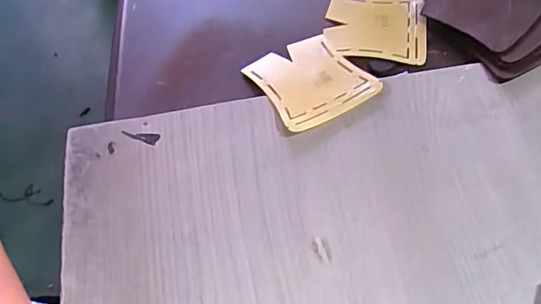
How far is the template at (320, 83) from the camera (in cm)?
34.8
